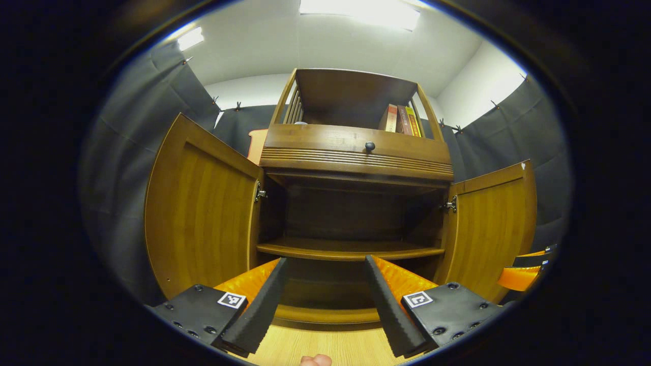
What's the camera depth reading for the wooden shoe cabinet at (356, 153)? Answer in cm.
Answer:
In camera coordinates, the wooden shoe cabinet at (356, 153) has a depth of 38.9 cm.
Quick one: depth of the surface at (319, 220)? Answer in cm.
Answer:
Judging by eye, the surface at (319, 220) is 70.5 cm from the camera.
How far are the surface at (196, 232) and the surface at (319, 220) from each other? Answer in cm.
Answer:
As the crow flies, the surface at (196, 232) to the surface at (319, 220) is 56.0 cm.
Find the distance between the surface at (379, 69) and the camera. Answer in cm.
Answer:
In camera coordinates, the surface at (379, 69) has a depth of 145.6 cm.
Is it more than 70 cm from the camera to the surface at (400, 182)?
Answer:
Nope
Work out how far the surface at (379, 69) is from the wooden shoe cabinet at (356, 153). Answer in cm.
Answer:
As the crow flies, the surface at (379, 69) to the wooden shoe cabinet at (356, 153) is 198.7 cm.
Check whether the distance from the camera to the surface at (400, 164) is below 50 cm.
Answer:
Yep
